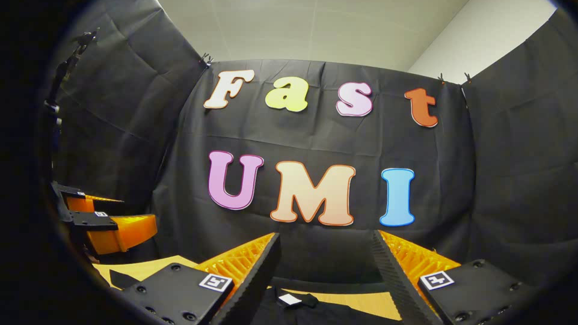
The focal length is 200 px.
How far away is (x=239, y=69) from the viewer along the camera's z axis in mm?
1126

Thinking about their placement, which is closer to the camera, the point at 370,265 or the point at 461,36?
the point at 370,265

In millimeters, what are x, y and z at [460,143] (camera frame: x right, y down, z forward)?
(934, -119, 791)

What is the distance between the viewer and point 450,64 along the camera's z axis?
1.29m

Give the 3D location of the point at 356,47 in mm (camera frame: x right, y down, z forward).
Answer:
(842, -1777, 2144)

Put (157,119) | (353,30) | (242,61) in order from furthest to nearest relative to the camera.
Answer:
(353,30), (242,61), (157,119)

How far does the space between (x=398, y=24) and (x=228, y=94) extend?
6.995ft

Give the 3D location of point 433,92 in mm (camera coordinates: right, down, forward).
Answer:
(873, -504, 915)

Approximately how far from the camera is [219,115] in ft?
3.41

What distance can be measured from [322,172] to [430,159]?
555mm

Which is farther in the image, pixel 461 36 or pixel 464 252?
pixel 461 36

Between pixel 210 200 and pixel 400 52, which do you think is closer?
pixel 210 200

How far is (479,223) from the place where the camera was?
61.9 centimetres

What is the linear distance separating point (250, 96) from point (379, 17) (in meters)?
1.91

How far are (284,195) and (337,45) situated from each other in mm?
2437

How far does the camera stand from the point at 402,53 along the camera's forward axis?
79.53 inches

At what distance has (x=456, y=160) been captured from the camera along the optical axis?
30.35 inches

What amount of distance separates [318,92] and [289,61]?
352 millimetres

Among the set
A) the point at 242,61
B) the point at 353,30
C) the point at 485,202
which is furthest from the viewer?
the point at 353,30

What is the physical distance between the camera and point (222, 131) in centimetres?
100.9

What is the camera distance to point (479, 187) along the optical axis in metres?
0.68

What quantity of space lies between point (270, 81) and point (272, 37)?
69.17 inches

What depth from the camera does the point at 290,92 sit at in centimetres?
102.2
